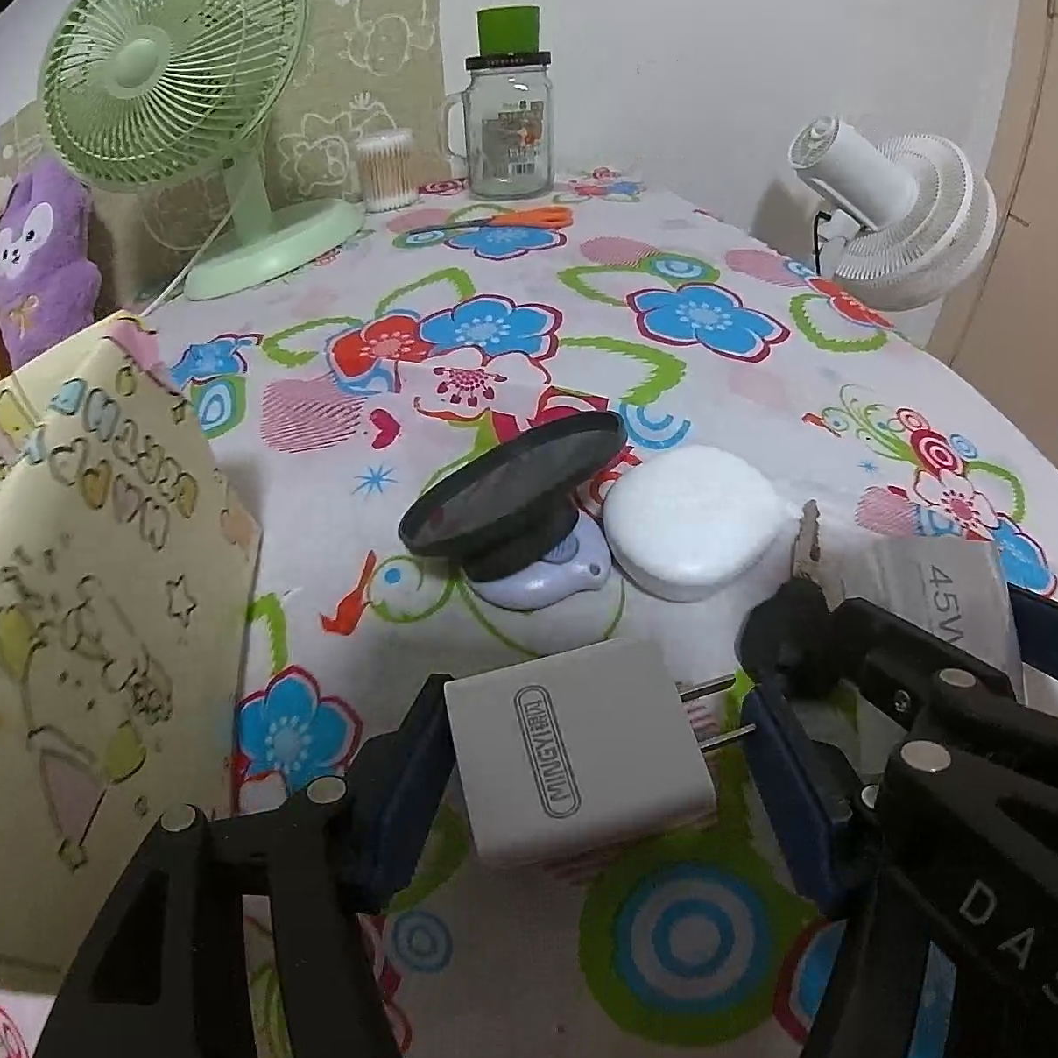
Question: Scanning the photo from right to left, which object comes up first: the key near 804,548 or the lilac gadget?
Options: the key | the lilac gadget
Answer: the key

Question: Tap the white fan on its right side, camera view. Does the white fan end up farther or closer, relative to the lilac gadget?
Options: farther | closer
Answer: closer

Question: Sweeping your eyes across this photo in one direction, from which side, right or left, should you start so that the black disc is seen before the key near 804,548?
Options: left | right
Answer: left

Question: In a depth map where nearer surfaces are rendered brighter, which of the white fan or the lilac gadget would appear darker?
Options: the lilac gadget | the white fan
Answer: the white fan

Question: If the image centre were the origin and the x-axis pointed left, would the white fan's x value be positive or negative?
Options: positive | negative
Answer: negative

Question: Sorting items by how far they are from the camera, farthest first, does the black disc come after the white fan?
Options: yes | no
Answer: yes

